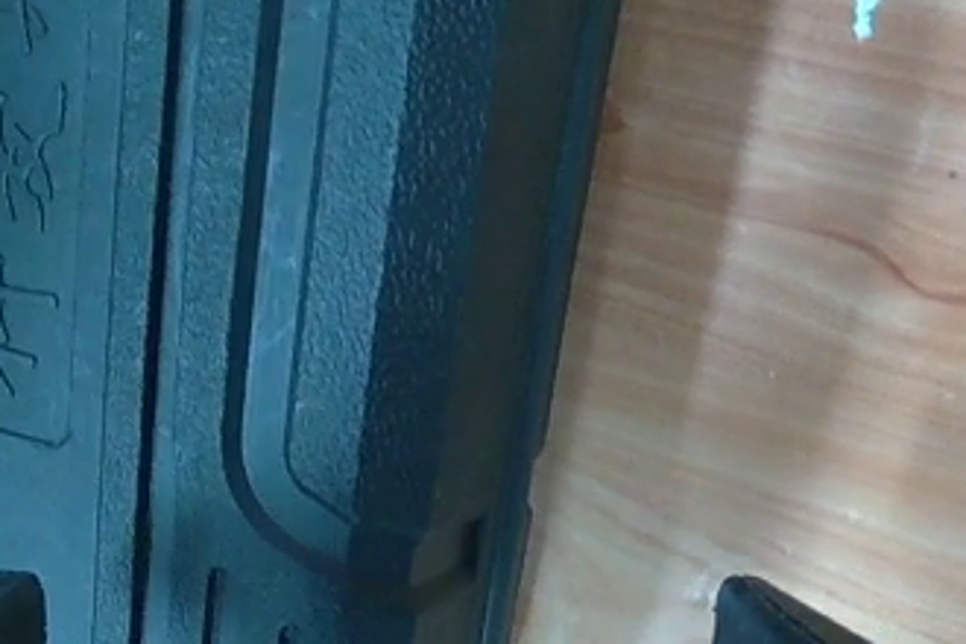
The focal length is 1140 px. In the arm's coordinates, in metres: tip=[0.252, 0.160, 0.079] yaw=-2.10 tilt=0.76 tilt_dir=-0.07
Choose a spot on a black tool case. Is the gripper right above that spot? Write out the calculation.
Black tool case: pixel (147, 98)
Going straight down, the gripper lands at: (383, 596)
Gap right in the picture ≈ -0.029 m
Gap up in the picture ≈ 0.064 m
Picture right, in the arm's axes = (cos(yaw), sin(yaw)) = (cos(-2.10), sin(-2.10)) = (-0.505, -0.863)
Picture up, in the arm's axes = (-sin(yaw), cos(yaw)) = (0.863, -0.505)
Move = gap right × picture right + gap up × picture up = -0.029 × (-0.505, -0.863) + 0.064 × (0.863, -0.505) = (0.070, -0.007) m
Goal = tip + move = (0.252, 0.160) + (0.070, -0.007) = (0.322, 0.153) m
Length of the move = √(0.070² + (-0.007)²) = 0.070 m
Lined up (within 0.02 m)? 0.070 ≥ 0.02, so no
